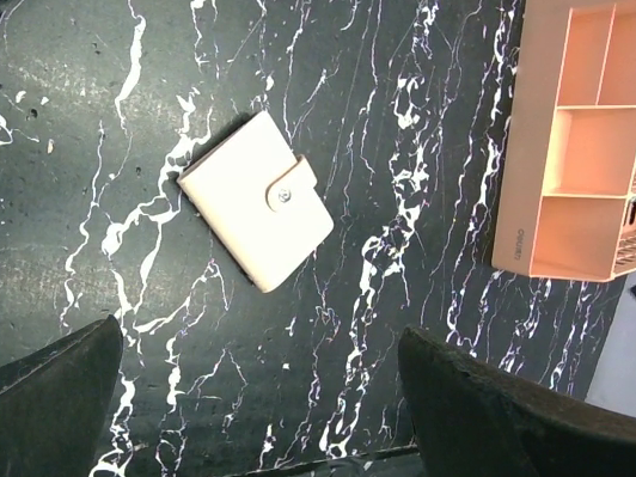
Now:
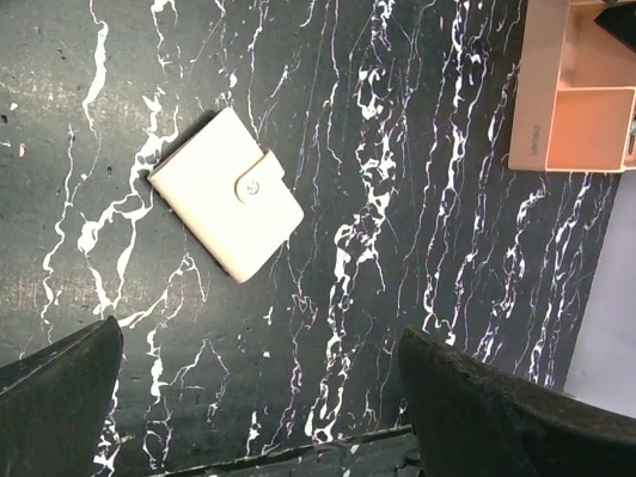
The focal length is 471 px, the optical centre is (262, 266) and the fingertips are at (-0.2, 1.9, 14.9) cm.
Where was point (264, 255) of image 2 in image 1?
[291, 265]
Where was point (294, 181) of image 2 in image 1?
[325, 189]
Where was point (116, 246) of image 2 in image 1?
[140, 250]
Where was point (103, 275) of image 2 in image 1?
[125, 279]
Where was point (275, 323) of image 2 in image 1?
[297, 335]
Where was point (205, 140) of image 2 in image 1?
[237, 144]
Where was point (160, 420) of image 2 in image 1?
[175, 429]
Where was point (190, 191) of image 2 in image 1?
[220, 196]
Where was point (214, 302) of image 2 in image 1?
[237, 311]
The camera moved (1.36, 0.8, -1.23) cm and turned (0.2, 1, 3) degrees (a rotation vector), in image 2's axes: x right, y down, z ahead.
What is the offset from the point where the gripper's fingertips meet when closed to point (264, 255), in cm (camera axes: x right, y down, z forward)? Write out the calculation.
Same point in image 1: (291, 265)
Lens distortion: small
Without the rotation = (291, 265) rotated by (-0.2, -1, -3) degrees = (283, 265)
Shift in x = 283 − 264 = 19 px
Pixels from centre = 283 − 262 = 21 px
Depth = (focal length × move right − pixels from centre × move ahead) ÷ shift = (471 × 1.36 − 21 × (-1.23)) ÷ 19 = (640.56 − (-25.83)) ÷ 19 = 666.39 ÷ 19 = 35.1 cm
Right of the camera = (x − centre x) × depth ÷ focal length = (264 − 262) × 35.1 ÷ 471 = 0.1 cm
Down from the camera = (y − centre y) × depth ÷ focal length = (255 − 266) × 35.1 ÷ 471 = -0.8 cm
Offset = (right, down, depth) − fingertips = (0.1, -0.8, 35.1) − (-0.2, 1.9, 14.9) = (0.3, -2.7, 20.2) cm
Between the fingers? no
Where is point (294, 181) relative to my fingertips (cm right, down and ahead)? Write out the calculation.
Same point in image 1: (325, 189)
Lens distortion: small
Without the rotation = (325, 189) rotated by (-0.2, -1, -3) degrees = (313, 188)
Shift in x = 313 − 294 = 19 px
Pixels from centre = 313 − 262 = 51 px
Depth = (focal length × move right − pixels from centre × move ahead) ÷ shift = (471 × 1.36 − 51 × (-1.23)) ÷ 19 = (640.56 − (-62.73)) ÷ 19 = 703.29 ÷ 19 = 37.0 cm
Right of the camera = (x − centre x) × depth ÷ focal length = (294 − 262) × 37.0 ÷ 471 = 2.5 cm
Down from the camera = (y − centre y) × depth ÷ focal length = (181 − 266) × 37.0 ÷ 471 = -6.7 cm
Offset = (right, down, depth) − fingertips = (2.5, -6.7, 37.0) − (-0.2, 1.9, 14.9) = (2.7, -8.6, 22.1) cm
Between the fingers? no
